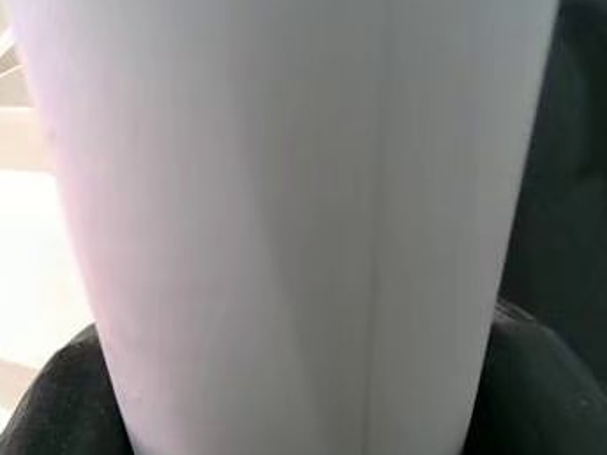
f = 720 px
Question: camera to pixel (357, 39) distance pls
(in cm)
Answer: Approximately 5.4 cm.

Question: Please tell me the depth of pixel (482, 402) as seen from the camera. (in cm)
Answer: Approximately 6.6 cm.

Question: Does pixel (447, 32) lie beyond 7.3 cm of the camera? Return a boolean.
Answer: False

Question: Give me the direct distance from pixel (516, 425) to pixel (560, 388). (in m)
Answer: Approximately 0.006 m.

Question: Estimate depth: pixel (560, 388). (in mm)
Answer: Approximately 65 mm.

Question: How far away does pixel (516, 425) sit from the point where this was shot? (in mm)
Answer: Approximately 63 mm.

